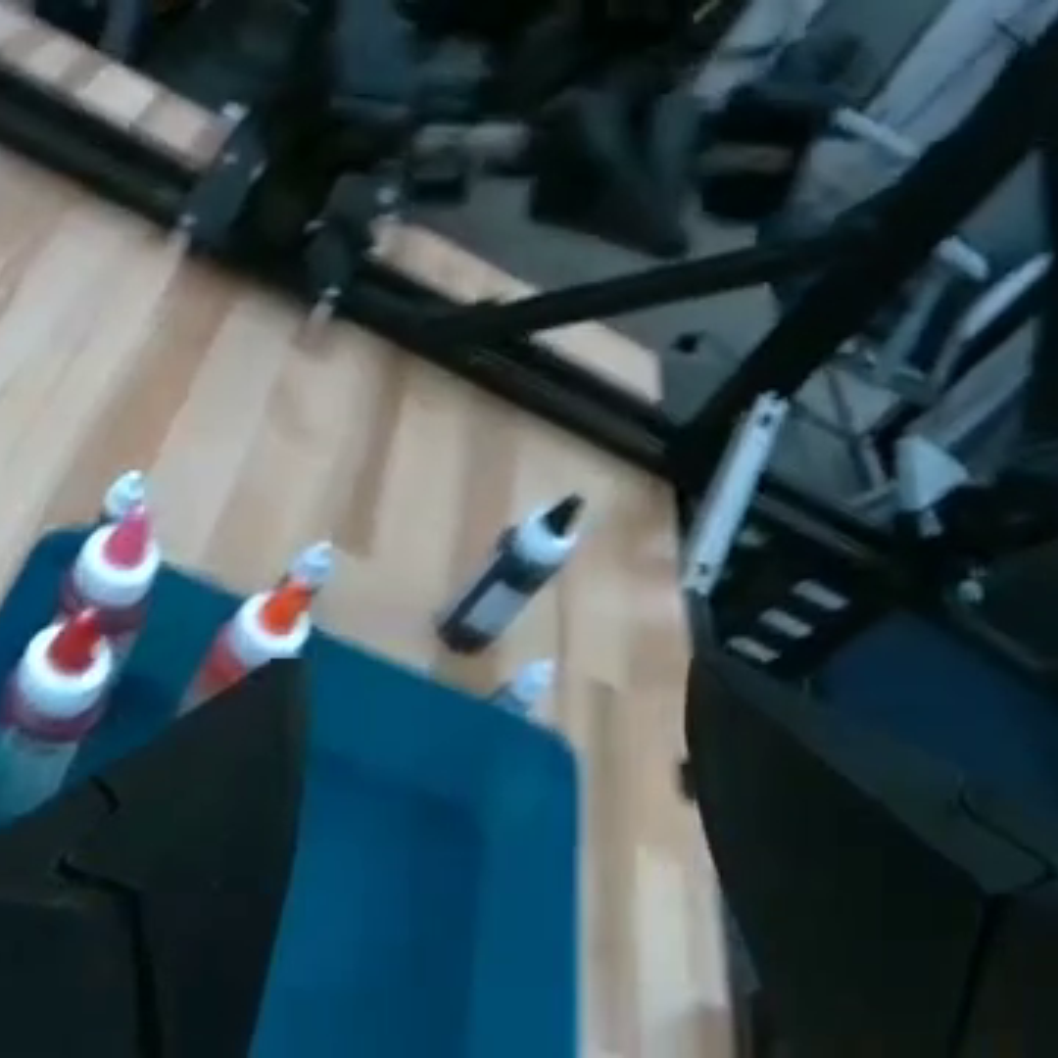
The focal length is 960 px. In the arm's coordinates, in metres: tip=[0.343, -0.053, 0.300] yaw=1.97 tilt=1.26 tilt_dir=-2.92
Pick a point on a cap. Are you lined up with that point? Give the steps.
Cap: at (74, 645)
Going straight down, the gripper lands: below the image
Error right in the image ≈ -0.041 m
Error up in the image ≈ 0.140 m
Image right, in the arm's axes = (cos(yaw), sin(yaw)) = (cos(1.97), sin(1.97)) = (-0.389, 0.921)
Image up, in the arm's axes = (-sin(yaw), cos(yaw)) = (-0.921, -0.389)
Move = error right × image right + error up × image up = -0.041 × (-0.389, 0.921) + 0.140 × (-0.921, -0.389) = (-0.113, -0.092) m
Target = tip + move = (0.343, -0.053) + (-0.113, -0.092) = (0.230, -0.145) m
Length of the move = √((-0.113)² + (-0.092)²) = 0.146 m
Lined up (within 0.02 m)? 0.146 ≥ 0.02, so no
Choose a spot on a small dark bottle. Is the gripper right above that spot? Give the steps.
Small dark bottle: at (539, 542)
Going straight down, the gripper lands: below the image
Error right in the image ≈ 0.155 m
Error up in the image ≈ 0.298 m
Image right, in the arm's axes = (cos(yaw), sin(yaw)) = (cos(1.97), sin(1.97)) = (-0.389, 0.921)
Image up, in the arm's axes = (-sin(yaw), cos(yaw)) = (-0.921, -0.389)
Move = error right × image right + error up × image up = 0.155 × (-0.389, 0.921) + 0.298 × (-0.921, -0.389) = (-0.335, 0.027) m
Target = tip + move = (0.343, -0.053) + (-0.335, 0.027) = (0.008, -0.026) m
Length of the move = √((-0.335)² + 0.027²) = 0.336 m
Lined up (within 0.02 m)? 0.336 ≥ 0.02, so no
